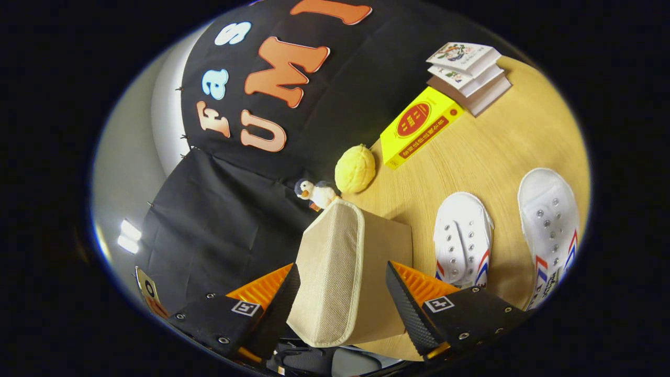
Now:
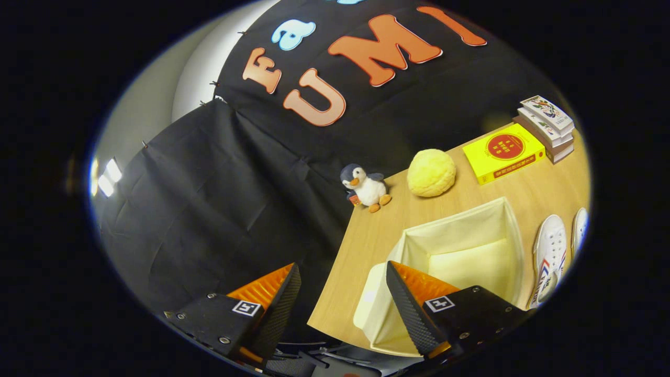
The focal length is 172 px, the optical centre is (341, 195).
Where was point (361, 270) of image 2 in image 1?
hidden
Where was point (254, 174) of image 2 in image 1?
[242, 204]
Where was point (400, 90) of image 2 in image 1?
[316, 102]
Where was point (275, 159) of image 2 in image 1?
[255, 187]
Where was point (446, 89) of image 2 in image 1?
[352, 85]
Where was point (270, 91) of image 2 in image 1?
[227, 135]
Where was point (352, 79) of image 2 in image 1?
[275, 108]
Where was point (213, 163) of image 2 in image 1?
[208, 204]
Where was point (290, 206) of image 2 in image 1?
[279, 221]
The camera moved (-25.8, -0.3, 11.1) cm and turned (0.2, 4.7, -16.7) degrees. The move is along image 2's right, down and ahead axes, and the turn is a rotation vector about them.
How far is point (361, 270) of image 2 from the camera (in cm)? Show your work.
In image 1: hidden, so can't triangulate
Depth ≈ 48.0 cm
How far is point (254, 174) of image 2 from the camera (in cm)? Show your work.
In image 1: (242, 204)
Lens distortion: too large to triangulate
Depth ≈ 85.0 cm
